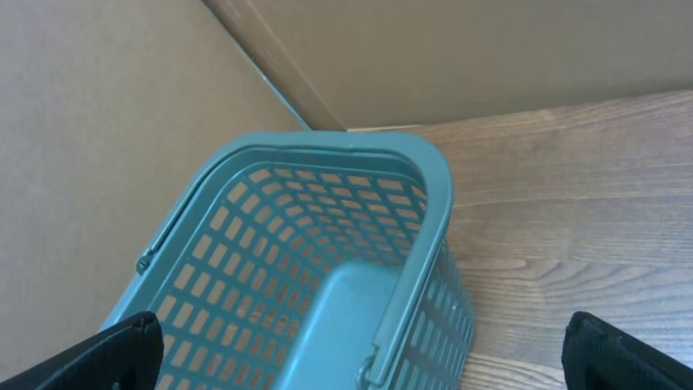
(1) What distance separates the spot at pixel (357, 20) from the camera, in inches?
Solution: Looks like 23.5 in.
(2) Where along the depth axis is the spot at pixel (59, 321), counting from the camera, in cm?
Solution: Estimated at 49.5 cm.
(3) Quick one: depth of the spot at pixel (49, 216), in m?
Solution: Maybe 0.488 m.
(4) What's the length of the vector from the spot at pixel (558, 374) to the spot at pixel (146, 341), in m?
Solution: It's about 0.097 m.
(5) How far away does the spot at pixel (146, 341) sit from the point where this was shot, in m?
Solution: Approximately 0.089 m.
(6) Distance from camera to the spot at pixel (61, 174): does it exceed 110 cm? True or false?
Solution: False.
